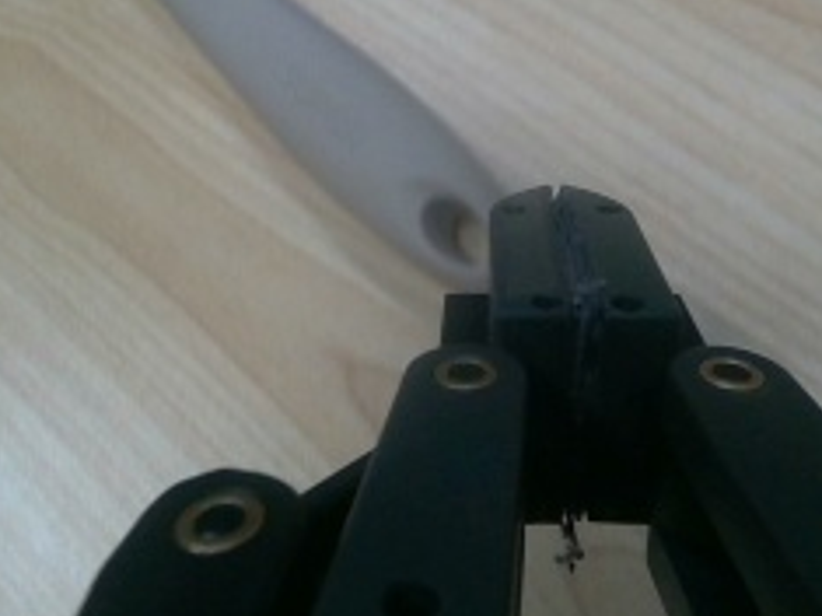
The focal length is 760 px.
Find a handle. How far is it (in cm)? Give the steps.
Pixel: (362, 134)
Endpoints: (276, 134), (351, 50)
Span in pixels = √((351 - 276)² + (134 - 50)²) = 113 px
True span ≈ 2.3 cm
Depth = focal length · true span / span in pixels = 760 · 2.3 / 113 = 15.5 cm
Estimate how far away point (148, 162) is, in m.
0.149
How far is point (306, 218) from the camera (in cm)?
14.1
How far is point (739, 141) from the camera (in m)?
0.145
